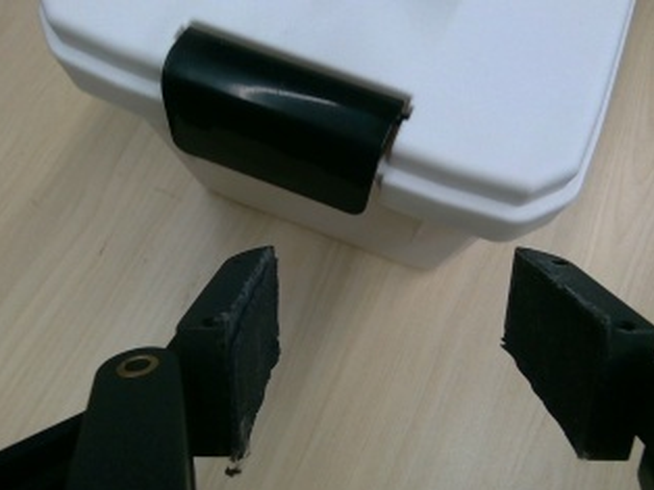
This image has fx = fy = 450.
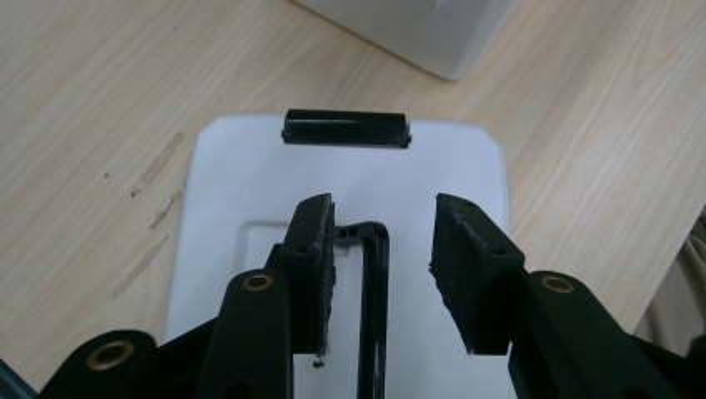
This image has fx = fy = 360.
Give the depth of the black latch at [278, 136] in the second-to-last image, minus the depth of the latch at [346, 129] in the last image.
-70mm.
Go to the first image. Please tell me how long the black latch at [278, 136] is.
69mm.
